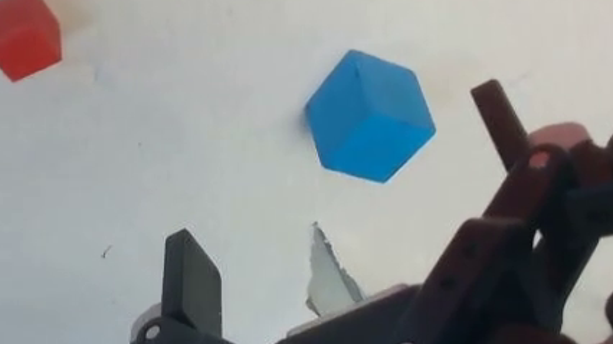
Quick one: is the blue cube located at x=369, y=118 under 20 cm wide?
yes

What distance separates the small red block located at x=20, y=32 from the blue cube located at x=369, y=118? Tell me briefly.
19.1 cm

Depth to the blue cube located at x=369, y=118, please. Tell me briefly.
Roughly 48.4 cm from the viewpoint.

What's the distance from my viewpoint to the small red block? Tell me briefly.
42.5 cm.

